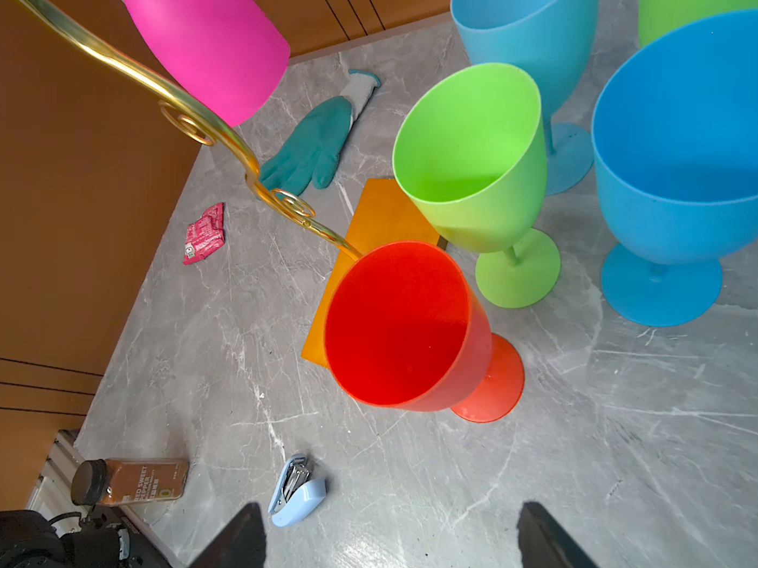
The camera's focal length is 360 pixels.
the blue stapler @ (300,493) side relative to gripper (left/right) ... left
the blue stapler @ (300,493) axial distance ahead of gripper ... 17.3 cm
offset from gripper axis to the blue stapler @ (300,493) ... left: 8.2 cm, then down: 20.8 cm
